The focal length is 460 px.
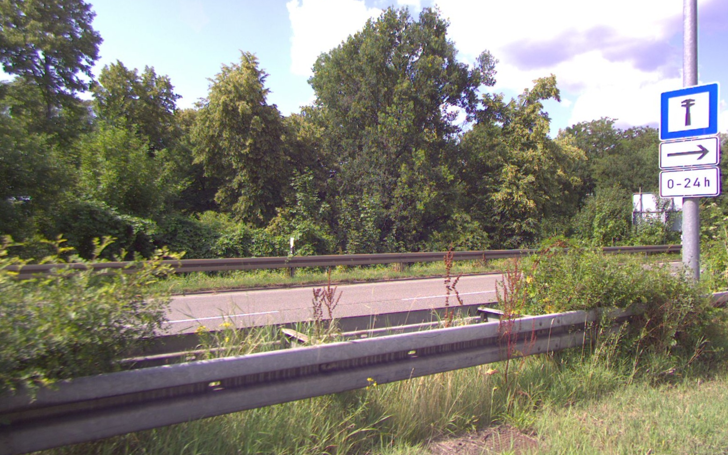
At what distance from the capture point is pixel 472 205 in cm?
3120

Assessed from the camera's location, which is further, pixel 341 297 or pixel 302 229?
pixel 302 229

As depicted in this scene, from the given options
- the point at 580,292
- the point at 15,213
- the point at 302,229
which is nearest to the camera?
the point at 580,292

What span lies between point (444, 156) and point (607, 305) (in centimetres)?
3188

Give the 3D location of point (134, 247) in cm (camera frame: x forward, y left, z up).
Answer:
(1524, 763, -62)

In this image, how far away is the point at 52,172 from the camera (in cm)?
1344

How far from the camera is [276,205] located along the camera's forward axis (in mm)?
29323

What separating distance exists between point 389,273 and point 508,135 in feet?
65.4

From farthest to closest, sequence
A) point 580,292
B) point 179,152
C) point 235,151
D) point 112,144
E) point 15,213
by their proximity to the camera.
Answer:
point 179,152 → point 235,151 → point 112,144 → point 15,213 → point 580,292

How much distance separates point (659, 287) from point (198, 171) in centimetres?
3204

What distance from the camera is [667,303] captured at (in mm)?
4618

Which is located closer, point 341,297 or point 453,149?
point 341,297

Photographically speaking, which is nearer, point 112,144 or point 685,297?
point 685,297

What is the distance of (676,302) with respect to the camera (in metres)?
4.72

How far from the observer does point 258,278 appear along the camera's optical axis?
1258 centimetres

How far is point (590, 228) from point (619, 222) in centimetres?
170

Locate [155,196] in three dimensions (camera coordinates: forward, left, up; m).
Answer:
(16.88, 7.70, 1.12)

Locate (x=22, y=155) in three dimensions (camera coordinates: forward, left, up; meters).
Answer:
(12.85, 9.65, 1.96)

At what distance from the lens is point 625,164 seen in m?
61.1

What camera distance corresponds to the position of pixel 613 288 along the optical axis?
430 cm

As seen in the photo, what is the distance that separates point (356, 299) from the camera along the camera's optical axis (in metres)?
9.86

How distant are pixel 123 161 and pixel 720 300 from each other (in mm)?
16474

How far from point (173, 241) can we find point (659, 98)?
14591 millimetres
